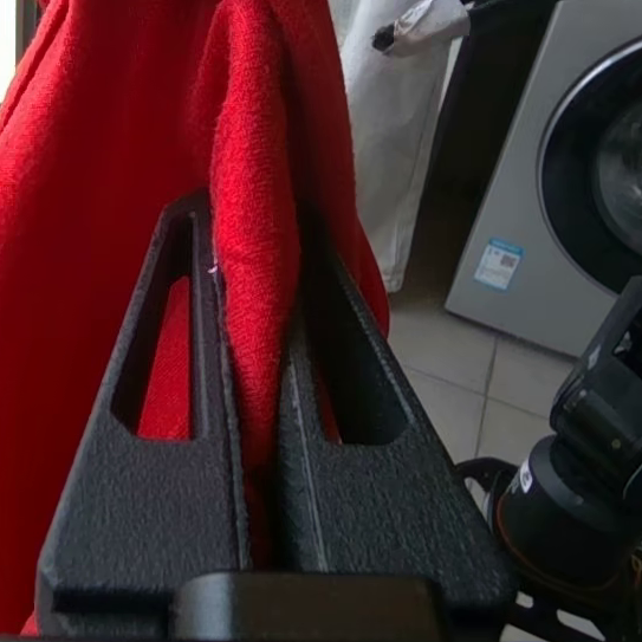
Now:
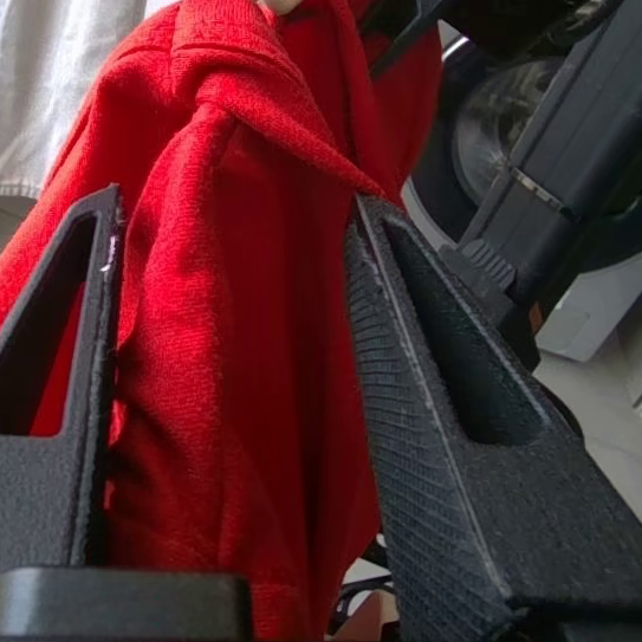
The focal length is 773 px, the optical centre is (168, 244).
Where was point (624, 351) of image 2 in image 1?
out of view
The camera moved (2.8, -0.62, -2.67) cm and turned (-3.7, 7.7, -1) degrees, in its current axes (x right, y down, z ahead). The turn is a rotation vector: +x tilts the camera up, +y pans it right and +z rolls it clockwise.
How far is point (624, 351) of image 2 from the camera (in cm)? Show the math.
In image 1: out of view, so can't triangulate
Depth ≈ 164.7 cm
